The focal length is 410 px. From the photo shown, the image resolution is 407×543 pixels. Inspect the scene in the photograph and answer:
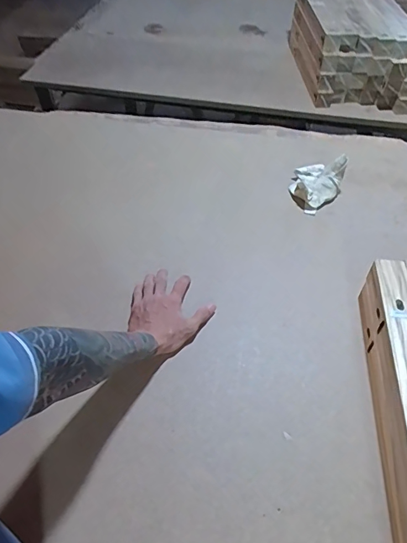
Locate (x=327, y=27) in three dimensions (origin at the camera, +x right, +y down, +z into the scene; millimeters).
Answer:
(333, -651, 1166)

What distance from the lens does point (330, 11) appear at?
4.186 feet

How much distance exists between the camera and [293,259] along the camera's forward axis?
763mm

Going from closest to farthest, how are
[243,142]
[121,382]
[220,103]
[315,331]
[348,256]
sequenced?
[121,382] → [315,331] → [348,256] → [243,142] → [220,103]

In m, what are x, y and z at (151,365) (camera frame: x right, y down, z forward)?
(-0.077, 0.139, 0.602)

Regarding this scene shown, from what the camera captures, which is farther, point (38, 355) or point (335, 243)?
point (335, 243)

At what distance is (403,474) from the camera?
0.447m

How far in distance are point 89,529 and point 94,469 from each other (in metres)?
0.070

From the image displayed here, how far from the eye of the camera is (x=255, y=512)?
18.75 inches

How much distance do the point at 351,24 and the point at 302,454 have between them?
1.166 m

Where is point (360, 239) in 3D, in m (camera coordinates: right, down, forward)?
(0.300, -0.059, 0.793)

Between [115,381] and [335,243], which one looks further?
[335,243]

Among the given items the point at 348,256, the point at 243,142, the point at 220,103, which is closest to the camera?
the point at 348,256

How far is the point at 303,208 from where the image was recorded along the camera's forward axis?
33.36 inches

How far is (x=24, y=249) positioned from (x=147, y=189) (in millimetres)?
558

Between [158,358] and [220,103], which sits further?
[220,103]

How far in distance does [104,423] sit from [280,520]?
25.6cm

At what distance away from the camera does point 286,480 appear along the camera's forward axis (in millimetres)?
501

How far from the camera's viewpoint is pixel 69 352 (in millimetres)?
379

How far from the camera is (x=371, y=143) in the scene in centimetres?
101.4

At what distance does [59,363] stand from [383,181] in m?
0.787

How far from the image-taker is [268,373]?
60.2 cm

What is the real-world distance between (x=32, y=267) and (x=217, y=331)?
89.1 centimetres
